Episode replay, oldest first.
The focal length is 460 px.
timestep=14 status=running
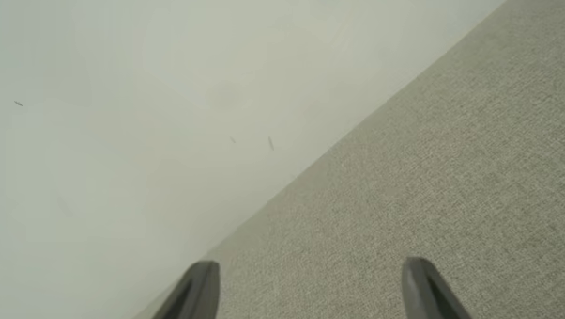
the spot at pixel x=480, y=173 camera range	24 centimetres.
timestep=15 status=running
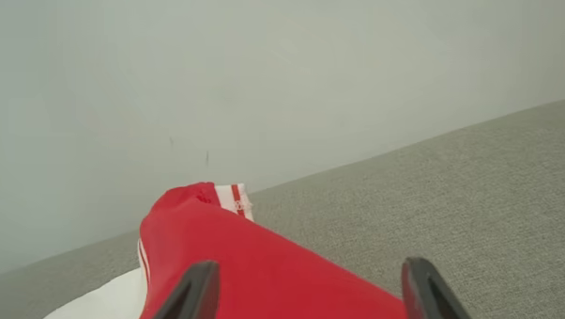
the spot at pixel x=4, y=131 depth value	59 centimetres.
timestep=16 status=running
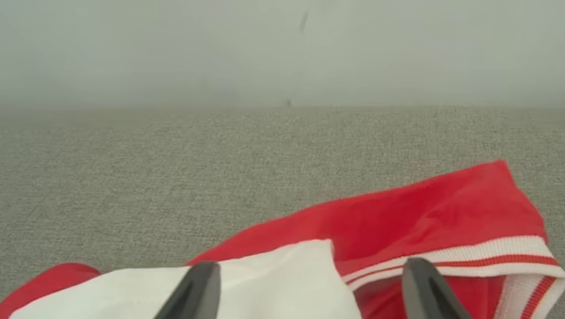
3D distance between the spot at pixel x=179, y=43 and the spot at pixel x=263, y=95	10 centimetres.
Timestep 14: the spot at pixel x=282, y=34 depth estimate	55 centimetres.
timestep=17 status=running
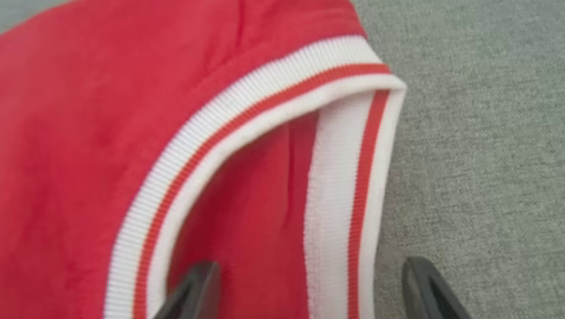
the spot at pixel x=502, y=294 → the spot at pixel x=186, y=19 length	11 centimetres.
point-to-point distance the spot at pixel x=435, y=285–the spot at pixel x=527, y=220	5 centimetres.
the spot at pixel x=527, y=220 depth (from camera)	12 centimetres.
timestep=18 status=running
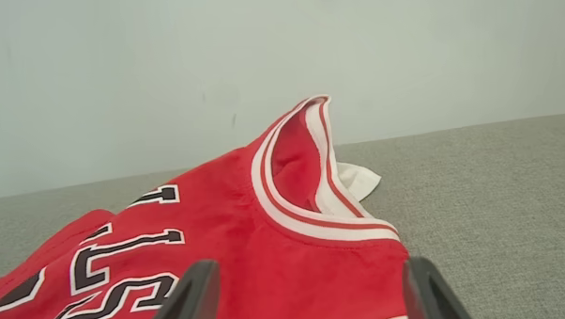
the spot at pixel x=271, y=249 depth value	28 centimetres.
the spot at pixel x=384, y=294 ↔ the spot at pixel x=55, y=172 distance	58 centimetres.
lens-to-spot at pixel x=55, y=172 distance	68 centimetres.
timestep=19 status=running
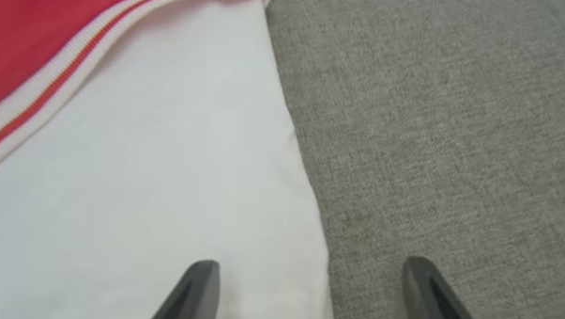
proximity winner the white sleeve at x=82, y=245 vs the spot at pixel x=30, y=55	The white sleeve at x=82, y=245.
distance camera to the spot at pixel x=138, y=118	14 centimetres.
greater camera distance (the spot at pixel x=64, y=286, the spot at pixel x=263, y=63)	The spot at pixel x=263, y=63.
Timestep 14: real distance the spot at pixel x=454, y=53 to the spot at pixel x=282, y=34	21 centimetres.
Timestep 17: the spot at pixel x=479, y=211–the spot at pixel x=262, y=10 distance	8 centimetres.
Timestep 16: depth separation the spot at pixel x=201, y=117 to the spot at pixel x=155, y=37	13 centimetres.
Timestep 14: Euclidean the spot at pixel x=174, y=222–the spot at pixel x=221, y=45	24 centimetres.
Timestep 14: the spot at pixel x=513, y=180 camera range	22 centimetres.
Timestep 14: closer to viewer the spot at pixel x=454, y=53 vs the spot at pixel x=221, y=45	The spot at pixel x=454, y=53.
